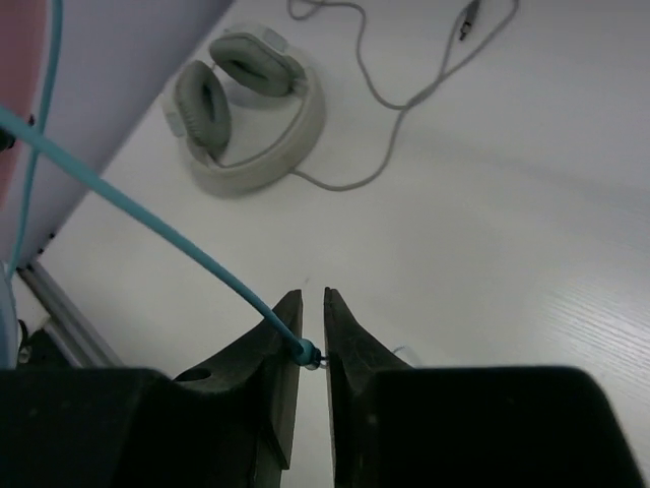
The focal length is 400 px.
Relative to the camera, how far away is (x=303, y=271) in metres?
0.402

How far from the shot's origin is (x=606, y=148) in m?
0.330

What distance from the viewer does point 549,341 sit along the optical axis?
0.957 ft

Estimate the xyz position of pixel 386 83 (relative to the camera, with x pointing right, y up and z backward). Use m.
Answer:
(0.068, 0.186, -0.457)

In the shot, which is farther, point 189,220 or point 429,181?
point 189,220

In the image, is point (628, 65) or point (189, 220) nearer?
point (628, 65)

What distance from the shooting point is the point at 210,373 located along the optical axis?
7.5cm

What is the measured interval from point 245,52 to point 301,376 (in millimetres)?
355

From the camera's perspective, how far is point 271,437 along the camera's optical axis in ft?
0.256

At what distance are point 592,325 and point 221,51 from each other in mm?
467

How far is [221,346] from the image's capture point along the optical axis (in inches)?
15.97

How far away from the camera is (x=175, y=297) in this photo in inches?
18.02

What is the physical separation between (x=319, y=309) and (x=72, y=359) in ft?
1.074

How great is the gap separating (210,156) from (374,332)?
32.5 centimetres

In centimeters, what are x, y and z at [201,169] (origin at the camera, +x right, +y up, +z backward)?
(-14.2, 8.8, -45.5)

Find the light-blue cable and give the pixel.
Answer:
(156, 224)

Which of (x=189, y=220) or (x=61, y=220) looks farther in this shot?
(x=61, y=220)

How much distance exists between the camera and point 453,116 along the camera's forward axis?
40.4 cm
